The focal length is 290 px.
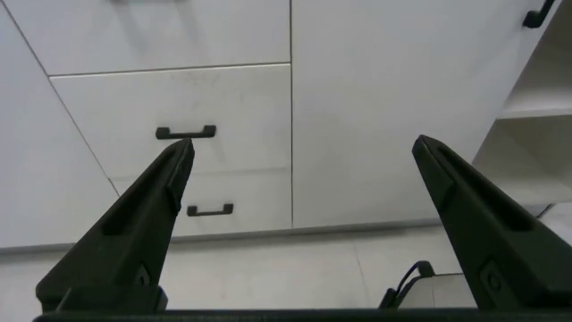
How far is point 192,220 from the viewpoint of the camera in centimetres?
68.6

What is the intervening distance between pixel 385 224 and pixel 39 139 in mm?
830

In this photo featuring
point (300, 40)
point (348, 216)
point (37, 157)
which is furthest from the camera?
point (348, 216)

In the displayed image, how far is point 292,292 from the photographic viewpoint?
2.396 ft

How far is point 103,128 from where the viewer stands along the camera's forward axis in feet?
1.687

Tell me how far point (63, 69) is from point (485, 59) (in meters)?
0.673

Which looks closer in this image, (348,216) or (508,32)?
(508,32)

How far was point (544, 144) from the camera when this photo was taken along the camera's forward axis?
82.9 cm

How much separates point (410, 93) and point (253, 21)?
29.2 cm

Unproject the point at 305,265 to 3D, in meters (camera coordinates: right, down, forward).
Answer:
(0.055, 0.271, 0.777)

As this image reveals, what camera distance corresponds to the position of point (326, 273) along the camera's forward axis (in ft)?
2.501

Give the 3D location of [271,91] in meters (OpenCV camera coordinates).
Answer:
(-0.022, -0.120, 0.487)

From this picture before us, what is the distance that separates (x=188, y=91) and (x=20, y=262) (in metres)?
0.736

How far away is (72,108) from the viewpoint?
0.488 meters

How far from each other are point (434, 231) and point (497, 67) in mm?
507

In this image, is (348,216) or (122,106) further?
(348,216)

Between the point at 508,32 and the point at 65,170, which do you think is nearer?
the point at 508,32

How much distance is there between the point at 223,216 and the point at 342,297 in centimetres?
35.7

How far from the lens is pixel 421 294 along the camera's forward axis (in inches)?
18.94

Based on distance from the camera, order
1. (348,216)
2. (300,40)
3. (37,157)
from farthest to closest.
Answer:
1. (348,216)
2. (37,157)
3. (300,40)

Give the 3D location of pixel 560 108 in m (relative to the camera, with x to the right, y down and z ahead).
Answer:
(0.539, -0.107, 0.562)

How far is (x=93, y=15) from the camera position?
0.399 metres

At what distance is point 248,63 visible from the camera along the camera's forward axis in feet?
1.498
